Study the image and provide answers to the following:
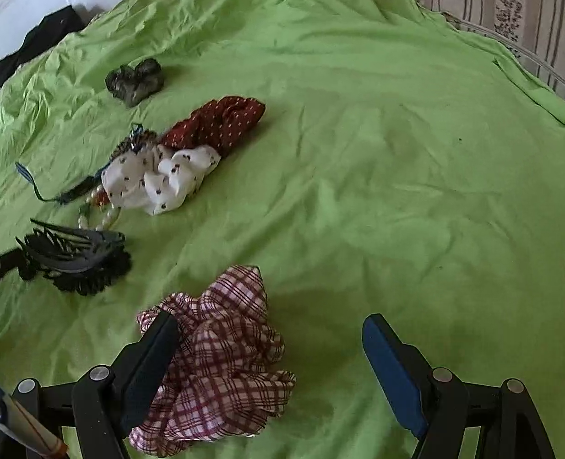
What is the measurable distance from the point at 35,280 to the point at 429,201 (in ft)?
1.08

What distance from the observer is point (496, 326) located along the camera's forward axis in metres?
0.11

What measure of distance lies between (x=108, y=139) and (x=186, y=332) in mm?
318

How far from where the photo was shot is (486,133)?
189 mm

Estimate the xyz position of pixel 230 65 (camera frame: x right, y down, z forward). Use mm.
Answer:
(-76, -251, 371)

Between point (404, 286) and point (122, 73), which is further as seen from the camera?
point (122, 73)

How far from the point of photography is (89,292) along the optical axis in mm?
165

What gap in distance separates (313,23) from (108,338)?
0.44 metres

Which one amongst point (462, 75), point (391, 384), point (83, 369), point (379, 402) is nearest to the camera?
point (391, 384)

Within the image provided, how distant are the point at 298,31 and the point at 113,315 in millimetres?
416

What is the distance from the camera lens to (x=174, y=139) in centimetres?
20.6

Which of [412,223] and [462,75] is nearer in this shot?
[412,223]

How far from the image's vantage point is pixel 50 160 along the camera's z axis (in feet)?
1.06

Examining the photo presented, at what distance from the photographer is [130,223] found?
7.98 inches

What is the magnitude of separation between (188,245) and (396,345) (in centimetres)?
14.0

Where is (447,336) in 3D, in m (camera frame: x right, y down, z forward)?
(0.081, 0.051, 0.113)

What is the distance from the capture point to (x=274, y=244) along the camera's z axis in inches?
6.45

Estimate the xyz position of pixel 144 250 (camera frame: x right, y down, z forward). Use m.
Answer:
(-0.097, 0.014, 0.181)

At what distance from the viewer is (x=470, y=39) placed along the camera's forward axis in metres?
0.29

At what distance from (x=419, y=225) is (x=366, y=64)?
9.38 inches

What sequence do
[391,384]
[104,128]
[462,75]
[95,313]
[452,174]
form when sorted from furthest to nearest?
[104,128] → [462,75] → [452,174] → [95,313] → [391,384]

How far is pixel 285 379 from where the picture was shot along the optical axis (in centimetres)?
10.0
